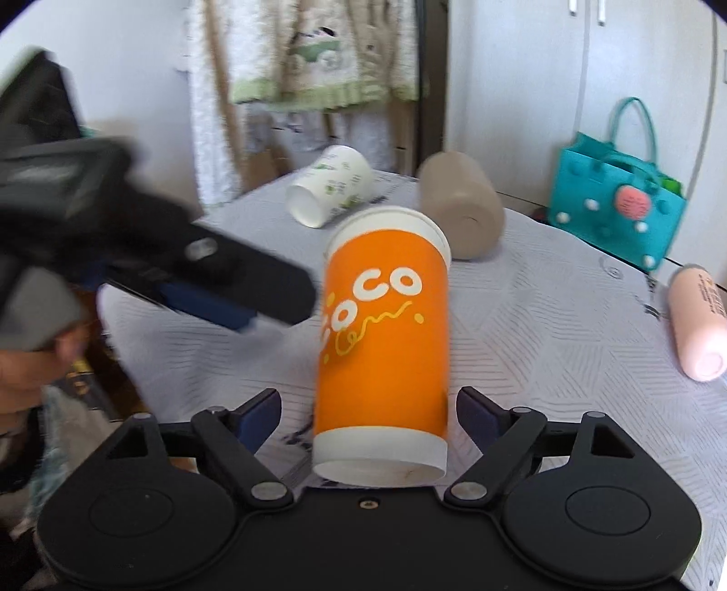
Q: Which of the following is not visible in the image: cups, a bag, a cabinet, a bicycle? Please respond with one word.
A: Bicycle
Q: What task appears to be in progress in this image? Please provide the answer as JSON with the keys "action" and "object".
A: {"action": "grasping", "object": "orange and white cup"}
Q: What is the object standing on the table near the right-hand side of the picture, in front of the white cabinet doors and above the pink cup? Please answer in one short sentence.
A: It is a teal bag with a handle.
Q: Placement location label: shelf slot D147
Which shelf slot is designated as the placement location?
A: Shelf slot D147
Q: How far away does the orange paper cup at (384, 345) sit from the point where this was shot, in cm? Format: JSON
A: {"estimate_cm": 12}
